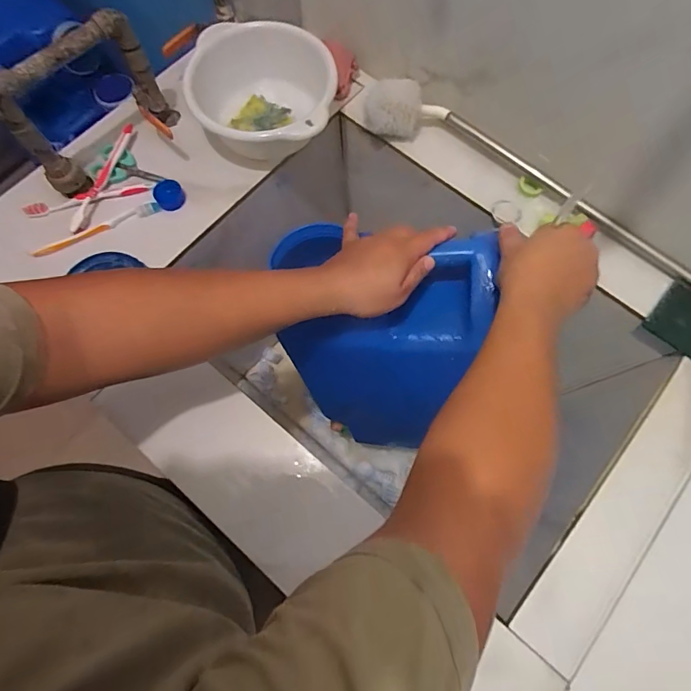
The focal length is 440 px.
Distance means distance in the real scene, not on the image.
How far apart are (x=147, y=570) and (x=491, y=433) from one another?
0.900 ft

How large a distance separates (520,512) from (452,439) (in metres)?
0.06

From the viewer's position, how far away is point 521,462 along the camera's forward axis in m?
0.26

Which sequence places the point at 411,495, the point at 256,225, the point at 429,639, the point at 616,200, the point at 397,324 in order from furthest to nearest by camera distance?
the point at 256,225 → the point at 616,200 → the point at 397,324 → the point at 411,495 → the point at 429,639

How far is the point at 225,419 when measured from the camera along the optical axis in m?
0.54

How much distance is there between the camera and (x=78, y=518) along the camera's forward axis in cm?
35.0

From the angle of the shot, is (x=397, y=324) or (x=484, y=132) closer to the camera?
(x=397, y=324)

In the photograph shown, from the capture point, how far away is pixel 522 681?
44.2cm

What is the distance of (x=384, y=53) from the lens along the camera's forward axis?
80.6cm

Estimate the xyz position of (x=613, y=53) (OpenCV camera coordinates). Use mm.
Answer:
(276, -301, 454)

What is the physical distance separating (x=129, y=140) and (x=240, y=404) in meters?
0.44

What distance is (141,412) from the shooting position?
1.734ft

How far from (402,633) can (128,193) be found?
650mm

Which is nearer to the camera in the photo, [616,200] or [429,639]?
[429,639]

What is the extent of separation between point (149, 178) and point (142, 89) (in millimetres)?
114

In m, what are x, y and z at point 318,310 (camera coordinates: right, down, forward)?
(-0.026, -0.033, 0.425)

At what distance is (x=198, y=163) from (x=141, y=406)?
1.213 feet

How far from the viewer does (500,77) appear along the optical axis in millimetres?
571

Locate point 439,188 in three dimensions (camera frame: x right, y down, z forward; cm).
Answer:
(13.9, -23.3, 65.4)

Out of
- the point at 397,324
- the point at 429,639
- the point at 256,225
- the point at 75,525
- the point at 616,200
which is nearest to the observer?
the point at 429,639

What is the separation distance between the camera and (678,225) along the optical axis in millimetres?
543

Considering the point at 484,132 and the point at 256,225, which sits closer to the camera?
the point at 484,132

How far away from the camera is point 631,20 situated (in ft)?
1.38
